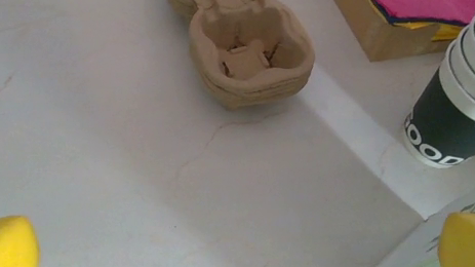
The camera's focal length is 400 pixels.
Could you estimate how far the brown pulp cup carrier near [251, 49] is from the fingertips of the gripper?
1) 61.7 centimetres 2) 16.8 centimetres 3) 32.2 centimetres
3

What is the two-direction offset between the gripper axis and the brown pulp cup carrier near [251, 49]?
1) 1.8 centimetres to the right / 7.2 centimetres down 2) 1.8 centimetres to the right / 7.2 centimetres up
1

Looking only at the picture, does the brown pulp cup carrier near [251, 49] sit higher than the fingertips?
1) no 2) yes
2

